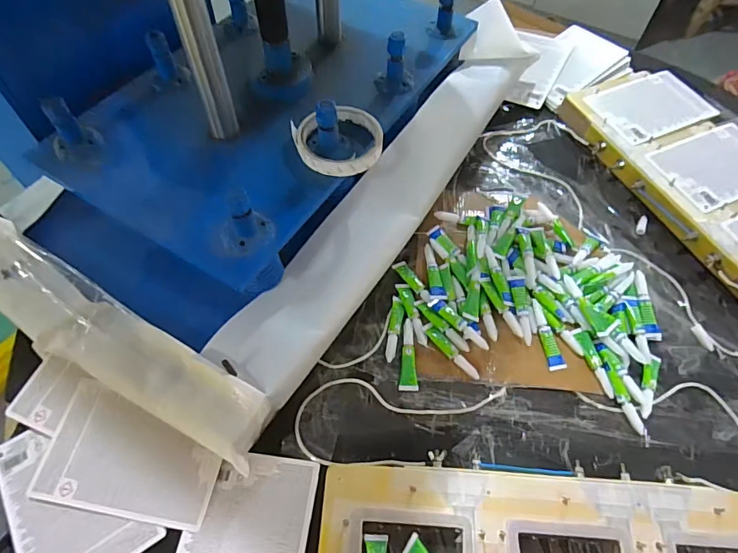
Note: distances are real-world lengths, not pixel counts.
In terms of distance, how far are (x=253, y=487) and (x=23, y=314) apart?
284 millimetres

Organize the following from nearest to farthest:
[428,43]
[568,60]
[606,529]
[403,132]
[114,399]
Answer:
[606,529] < [114,399] < [403,132] < [428,43] < [568,60]

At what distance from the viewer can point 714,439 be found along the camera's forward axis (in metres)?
0.48

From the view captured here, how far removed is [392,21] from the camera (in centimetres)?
60.6

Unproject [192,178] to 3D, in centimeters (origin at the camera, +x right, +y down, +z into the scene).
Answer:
(-17.5, -9.7, 45.8)

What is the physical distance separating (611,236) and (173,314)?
21.64 inches

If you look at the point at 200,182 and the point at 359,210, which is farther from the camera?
the point at 359,210

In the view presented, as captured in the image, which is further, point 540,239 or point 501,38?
point 501,38

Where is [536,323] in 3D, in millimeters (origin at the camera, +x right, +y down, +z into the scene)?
(192, 54, 526)

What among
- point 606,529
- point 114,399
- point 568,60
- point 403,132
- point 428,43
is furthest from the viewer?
point 568,60

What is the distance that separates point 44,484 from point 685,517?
1.926 ft

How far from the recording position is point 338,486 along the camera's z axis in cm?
41.9

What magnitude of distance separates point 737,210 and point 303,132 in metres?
0.56

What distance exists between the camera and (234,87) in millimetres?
520

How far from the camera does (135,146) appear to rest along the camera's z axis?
471mm

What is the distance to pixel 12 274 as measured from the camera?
47.0 cm

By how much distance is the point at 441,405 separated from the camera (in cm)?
49.4

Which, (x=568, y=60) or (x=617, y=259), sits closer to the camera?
(x=617, y=259)

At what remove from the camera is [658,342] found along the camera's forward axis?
532 millimetres

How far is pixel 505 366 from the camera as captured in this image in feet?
1.68

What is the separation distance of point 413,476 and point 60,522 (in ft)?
1.08

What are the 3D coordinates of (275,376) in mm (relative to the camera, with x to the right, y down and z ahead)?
(-87, 93, 428)

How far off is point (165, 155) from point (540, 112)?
0.57 metres
